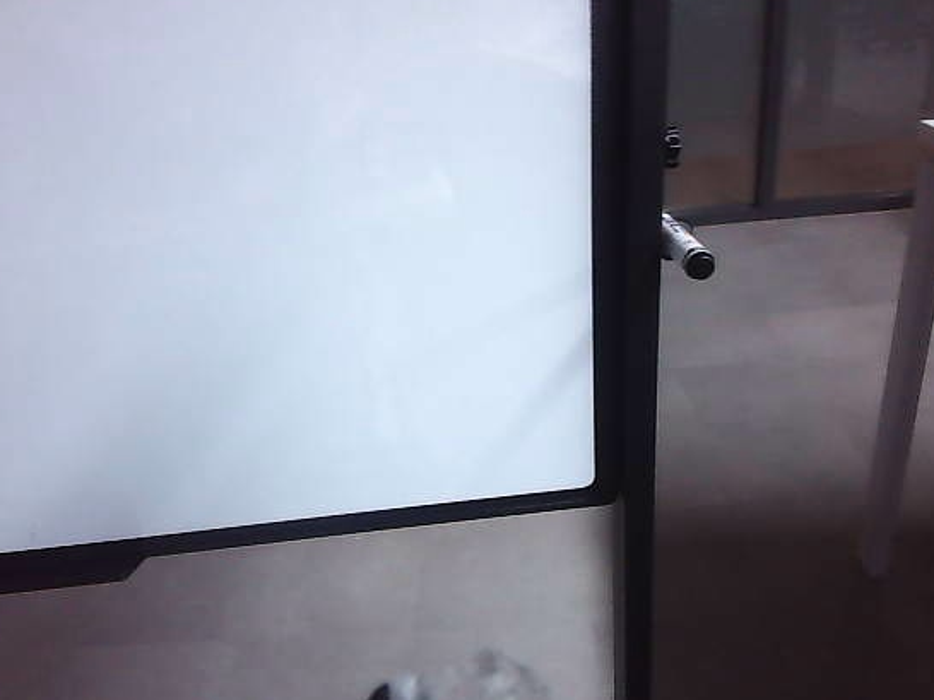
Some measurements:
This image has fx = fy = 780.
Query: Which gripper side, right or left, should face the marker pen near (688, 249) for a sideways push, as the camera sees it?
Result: right
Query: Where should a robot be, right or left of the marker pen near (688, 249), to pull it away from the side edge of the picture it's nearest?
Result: left
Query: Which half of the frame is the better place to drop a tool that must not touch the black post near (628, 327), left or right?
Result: left
